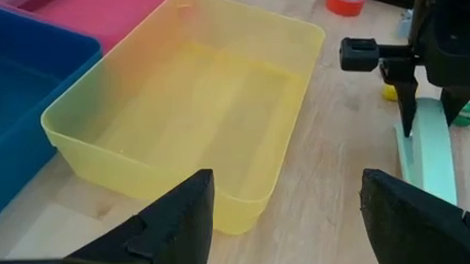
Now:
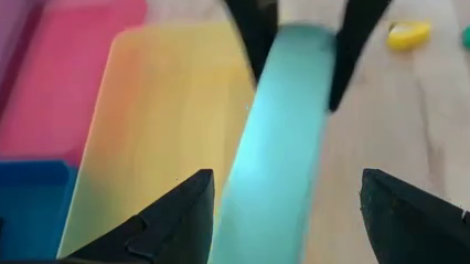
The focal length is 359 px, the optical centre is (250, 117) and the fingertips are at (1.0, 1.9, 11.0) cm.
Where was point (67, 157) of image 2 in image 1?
[102, 39]
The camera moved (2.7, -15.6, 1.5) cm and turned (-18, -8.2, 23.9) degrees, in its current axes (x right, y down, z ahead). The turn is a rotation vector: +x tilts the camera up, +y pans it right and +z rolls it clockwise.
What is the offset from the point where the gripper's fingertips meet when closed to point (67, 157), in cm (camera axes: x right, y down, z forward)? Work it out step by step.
Match in image 1: (102, 39)
Lens distortion: small
With the camera's turn undone = (102, 39) rotated by (18, 8.2, -23.9) degrees = (104, -18)
Parallax in y = -18 − 157 = -175 px
Pixels from centre = -18 − 117 = -135 px
Depth = (focal length × move down − pixels from centre × move ahead) / parallax = (359 × (-15.6) − (-135) × 1.5) / (-175) = (-5600.4 − (-202.5)) / (-175) = -5397.9 / (-175) = 30.8 cm
Right of the camera ≈ -15.8 cm
Down from the camera ≈ 3.4 cm
From the fingertips = (right, down, depth) − fingertips = (-15.8, 3.4, 30.8) − (1.0, 1.9, 11.0) = (-16.8, 1.5, 19.8) cm
Between the fingers? no
